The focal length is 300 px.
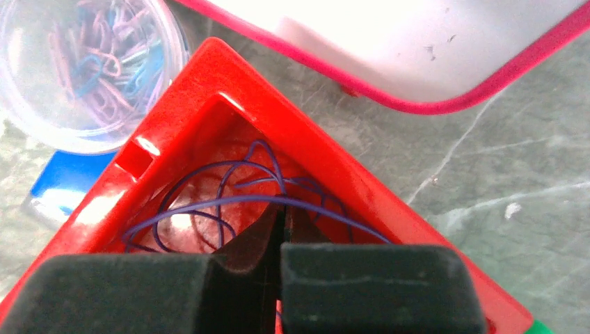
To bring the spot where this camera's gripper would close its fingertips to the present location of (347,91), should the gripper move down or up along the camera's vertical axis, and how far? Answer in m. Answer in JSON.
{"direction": "up", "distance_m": 0.054}

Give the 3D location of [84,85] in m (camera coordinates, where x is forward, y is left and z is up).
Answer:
(0.109, 0.079, 0.029)

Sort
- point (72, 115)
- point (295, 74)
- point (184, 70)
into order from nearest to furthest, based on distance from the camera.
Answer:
point (184, 70) → point (72, 115) → point (295, 74)

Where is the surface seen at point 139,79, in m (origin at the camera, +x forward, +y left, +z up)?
(0.108, 0.058, 0.031)

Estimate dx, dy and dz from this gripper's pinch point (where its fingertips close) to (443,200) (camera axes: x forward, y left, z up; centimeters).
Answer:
(1.2, -8.3, 0.0)

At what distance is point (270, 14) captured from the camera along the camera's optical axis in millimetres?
98

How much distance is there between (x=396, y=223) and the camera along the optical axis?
0.08 meters

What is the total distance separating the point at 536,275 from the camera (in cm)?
17.4

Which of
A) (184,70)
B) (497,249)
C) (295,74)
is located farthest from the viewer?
(497,249)

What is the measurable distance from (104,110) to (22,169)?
0.08 m

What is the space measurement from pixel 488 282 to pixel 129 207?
102 millimetres

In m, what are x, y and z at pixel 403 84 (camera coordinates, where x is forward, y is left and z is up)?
(0.103, -0.035, 0.028)

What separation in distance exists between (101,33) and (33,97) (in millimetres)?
31

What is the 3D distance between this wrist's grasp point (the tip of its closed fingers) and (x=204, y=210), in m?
0.04

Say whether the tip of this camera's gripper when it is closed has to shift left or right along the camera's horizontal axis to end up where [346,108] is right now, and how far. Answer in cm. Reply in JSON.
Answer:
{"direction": "right", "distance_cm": 2.9}

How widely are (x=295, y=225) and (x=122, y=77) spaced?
3.25 inches

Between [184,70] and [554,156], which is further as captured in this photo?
[554,156]

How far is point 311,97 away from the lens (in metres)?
0.15

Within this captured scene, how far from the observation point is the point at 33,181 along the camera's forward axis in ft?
0.49

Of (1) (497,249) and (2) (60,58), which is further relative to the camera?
(1) (497,249)

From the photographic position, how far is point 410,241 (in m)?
0.08

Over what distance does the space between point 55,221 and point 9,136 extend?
4.7cm

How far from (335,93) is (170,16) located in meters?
0.08

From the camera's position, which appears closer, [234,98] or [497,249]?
[234,98]

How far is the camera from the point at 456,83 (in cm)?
9.6

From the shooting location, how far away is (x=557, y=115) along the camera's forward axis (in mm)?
154

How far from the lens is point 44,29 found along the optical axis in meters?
0.14
